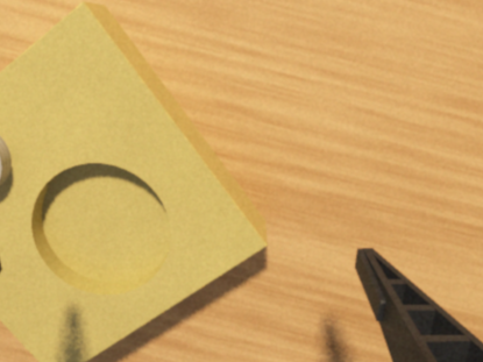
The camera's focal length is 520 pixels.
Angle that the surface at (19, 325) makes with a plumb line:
90°
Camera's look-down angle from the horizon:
74°
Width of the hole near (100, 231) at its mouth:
0.052 metres
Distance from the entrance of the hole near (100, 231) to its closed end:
0.010 metres
